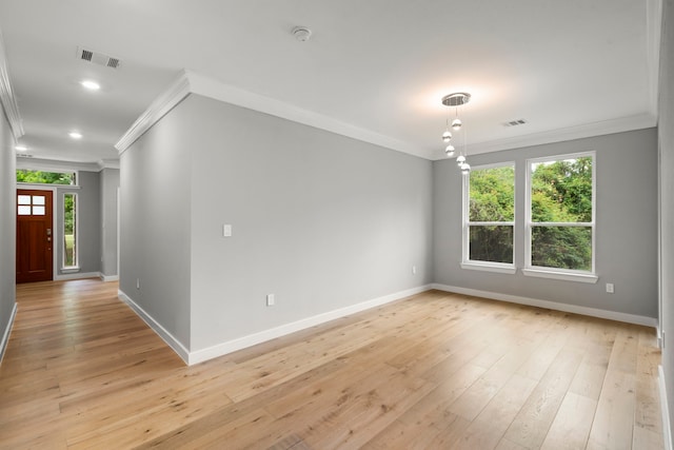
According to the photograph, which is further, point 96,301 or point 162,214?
point 96,301

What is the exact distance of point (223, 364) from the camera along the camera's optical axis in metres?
2.95

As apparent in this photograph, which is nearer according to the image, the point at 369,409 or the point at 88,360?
the point at 369,409

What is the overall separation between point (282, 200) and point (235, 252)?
2.67 ft

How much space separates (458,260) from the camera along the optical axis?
233 inches

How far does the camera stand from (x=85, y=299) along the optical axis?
17.6ft

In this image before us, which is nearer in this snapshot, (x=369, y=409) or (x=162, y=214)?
(x=369, y=409)

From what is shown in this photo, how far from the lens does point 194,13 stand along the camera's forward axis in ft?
6.89

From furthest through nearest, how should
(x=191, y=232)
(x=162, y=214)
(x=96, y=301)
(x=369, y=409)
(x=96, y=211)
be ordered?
(x=96, y=211), (x=96, y=301), (x=162, y=214), (x=191, y=232), (x=369, y=409)

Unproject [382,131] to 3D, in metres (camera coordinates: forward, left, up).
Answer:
(4.81, -0.69, 1.42)

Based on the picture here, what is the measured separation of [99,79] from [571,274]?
6.32 metres

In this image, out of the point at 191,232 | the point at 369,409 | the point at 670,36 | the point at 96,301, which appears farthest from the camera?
the point at 96,301

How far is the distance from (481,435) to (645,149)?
4.40 metres

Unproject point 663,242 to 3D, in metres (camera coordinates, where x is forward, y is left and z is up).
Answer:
(2.30, -2.37, -0.13)

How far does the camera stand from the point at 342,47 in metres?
2.52

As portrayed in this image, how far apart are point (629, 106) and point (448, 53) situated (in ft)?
9.16

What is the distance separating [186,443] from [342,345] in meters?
1.79

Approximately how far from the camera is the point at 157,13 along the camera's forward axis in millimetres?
2096

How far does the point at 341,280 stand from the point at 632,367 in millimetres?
3087

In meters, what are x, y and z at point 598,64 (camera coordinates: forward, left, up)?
(2.77, -2.27, 1.39)

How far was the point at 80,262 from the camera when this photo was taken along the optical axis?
7516 mm

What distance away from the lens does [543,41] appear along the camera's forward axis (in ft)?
7.95

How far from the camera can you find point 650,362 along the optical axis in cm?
301
